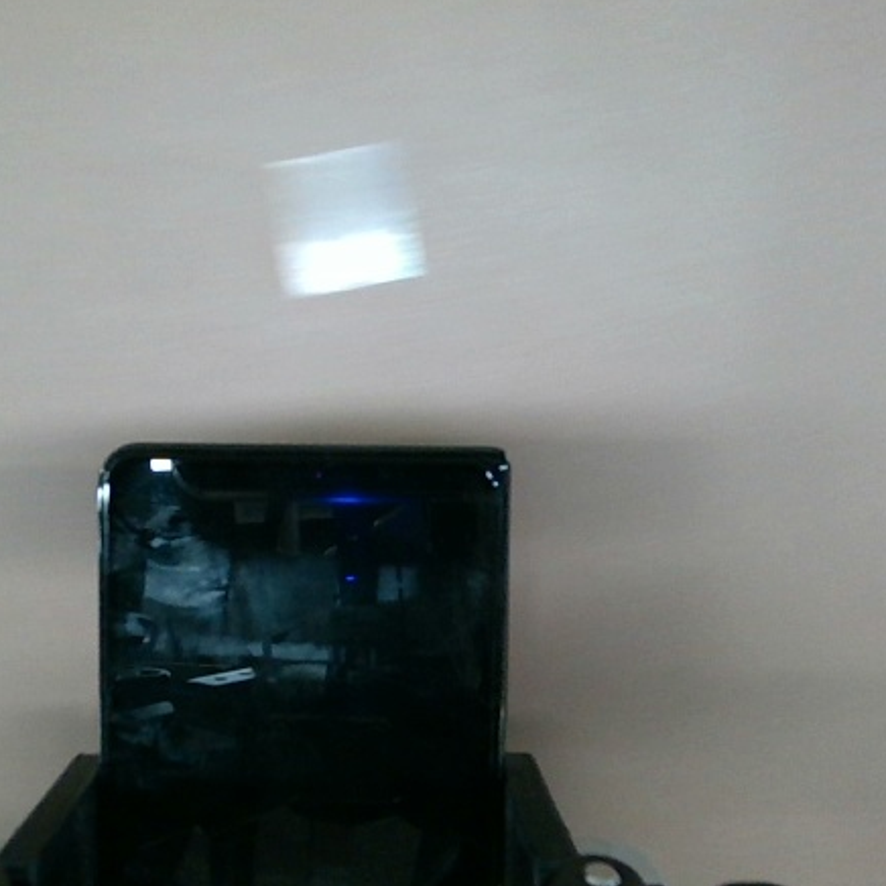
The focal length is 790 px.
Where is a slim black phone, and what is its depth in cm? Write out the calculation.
Pixel: (307, 598)
Edge pixels: (102, 705), (502, 705)
Size in the image = 502 - 102 = 400 px
Physical size ≈ 6.8 cm
Distance = focal length · physical size / size in the image = 790 · 6.8 / 400 = 13.4 cm
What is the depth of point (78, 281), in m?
0.173
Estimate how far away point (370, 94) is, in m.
0.165
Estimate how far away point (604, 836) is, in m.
0.192
